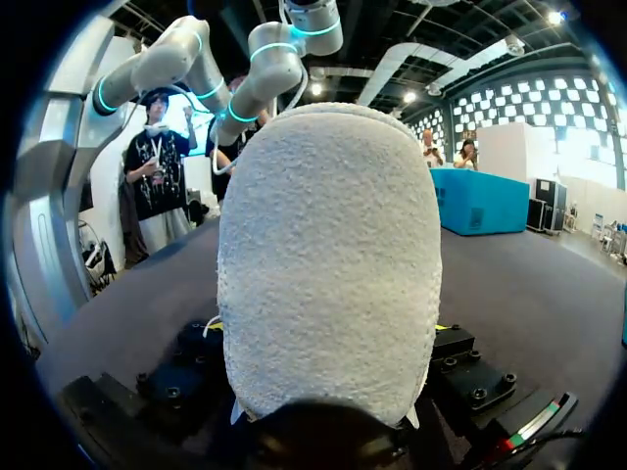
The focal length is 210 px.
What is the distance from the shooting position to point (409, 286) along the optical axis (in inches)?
2.00

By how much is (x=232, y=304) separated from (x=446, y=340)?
0.268ft

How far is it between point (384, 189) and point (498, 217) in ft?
1.66

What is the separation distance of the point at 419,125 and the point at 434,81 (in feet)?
7.88

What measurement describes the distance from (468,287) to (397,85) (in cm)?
750.5

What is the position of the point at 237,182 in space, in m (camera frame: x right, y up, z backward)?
(-0.027, 0.017, -0.056)

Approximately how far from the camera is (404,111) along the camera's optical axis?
6429 millimetres

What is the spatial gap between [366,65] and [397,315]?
21.018 ft

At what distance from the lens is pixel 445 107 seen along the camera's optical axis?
16.449 ft

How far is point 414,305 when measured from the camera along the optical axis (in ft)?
0.16

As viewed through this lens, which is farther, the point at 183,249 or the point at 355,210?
the point at 183,249

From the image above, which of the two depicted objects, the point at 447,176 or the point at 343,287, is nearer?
the point at 343,287

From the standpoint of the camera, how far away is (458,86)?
386.1 centimetres

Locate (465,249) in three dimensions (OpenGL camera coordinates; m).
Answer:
(0.241, -0.015, -0.301)

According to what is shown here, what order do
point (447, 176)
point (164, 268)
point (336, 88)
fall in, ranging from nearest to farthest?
point (164, 268), point (447, 176), point (336, 88)

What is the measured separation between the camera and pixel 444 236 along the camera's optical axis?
0.37 metres

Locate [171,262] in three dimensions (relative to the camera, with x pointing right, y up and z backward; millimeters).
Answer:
(-257, -37, -269)

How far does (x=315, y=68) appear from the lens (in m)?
4.34

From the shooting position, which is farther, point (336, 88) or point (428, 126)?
point (428, 126)

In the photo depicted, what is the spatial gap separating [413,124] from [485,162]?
3.79 metres

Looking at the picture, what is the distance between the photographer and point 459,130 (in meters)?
4.68

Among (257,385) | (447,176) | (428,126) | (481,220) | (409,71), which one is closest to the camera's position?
(257,385)

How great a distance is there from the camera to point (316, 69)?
4.39 metres
